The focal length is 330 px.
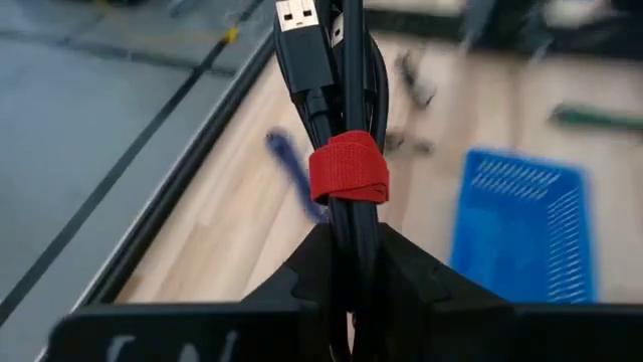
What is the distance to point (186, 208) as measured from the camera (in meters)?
0.407

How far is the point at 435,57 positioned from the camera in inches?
20.60

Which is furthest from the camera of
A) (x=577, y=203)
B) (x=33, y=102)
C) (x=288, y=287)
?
(x=33, y=102)

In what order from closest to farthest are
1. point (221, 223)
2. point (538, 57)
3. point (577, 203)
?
1. point (577, 203)
2. point (221, 223)
3. point (538, 57)

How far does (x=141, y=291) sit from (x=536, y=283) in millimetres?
411

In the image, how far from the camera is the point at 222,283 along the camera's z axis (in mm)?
350

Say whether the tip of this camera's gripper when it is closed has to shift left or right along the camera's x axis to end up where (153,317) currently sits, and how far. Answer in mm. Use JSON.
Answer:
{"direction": "left", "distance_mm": 28}

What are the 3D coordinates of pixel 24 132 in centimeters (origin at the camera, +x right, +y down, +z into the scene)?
(-169.2, -29.4, 181.9)

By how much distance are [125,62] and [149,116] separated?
0.604 m

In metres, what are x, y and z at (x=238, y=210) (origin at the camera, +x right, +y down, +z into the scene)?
(-0.105, 0.032, 0.398)

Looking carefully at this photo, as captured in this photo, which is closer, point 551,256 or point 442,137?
point 551,256

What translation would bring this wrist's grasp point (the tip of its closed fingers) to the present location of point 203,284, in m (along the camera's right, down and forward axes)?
(-0.141, 0.089, 0.242)

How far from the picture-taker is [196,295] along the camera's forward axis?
1.131 ft

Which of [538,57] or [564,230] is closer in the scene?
[564,230]

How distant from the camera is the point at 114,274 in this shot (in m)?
0.354

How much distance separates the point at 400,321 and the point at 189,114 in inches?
75.93

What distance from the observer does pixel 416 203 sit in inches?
15.03

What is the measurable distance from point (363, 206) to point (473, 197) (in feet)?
1.083

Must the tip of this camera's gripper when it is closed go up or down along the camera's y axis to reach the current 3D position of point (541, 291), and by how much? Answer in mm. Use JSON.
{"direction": "down", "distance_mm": 84}

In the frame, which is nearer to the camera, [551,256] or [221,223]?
[551,256]

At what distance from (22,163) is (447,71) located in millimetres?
2143

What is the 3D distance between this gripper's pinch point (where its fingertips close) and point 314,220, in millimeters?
267

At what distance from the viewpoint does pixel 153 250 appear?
37.8 cm

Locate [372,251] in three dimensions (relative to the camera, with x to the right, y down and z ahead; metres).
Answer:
(0.013, 0.018, 0.089)

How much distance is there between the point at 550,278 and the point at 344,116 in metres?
0.321

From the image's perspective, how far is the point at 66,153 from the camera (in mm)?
1706

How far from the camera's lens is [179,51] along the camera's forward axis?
213.1 cm
